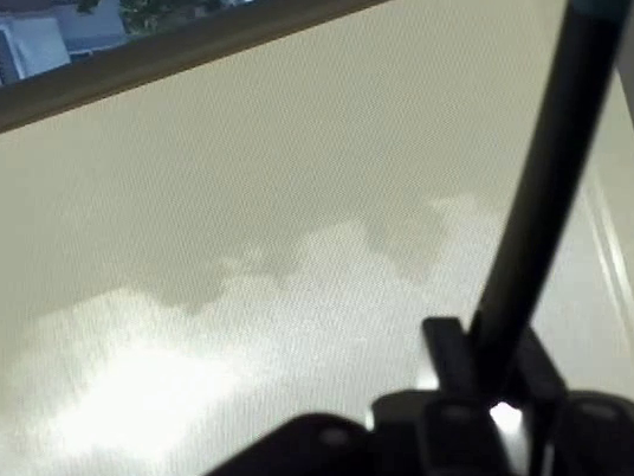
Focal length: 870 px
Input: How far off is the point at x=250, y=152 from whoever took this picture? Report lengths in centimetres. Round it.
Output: roughly 79 cm
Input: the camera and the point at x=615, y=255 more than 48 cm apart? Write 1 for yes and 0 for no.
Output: 1
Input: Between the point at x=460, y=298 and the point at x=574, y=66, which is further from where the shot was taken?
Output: the point at x=460, y=298
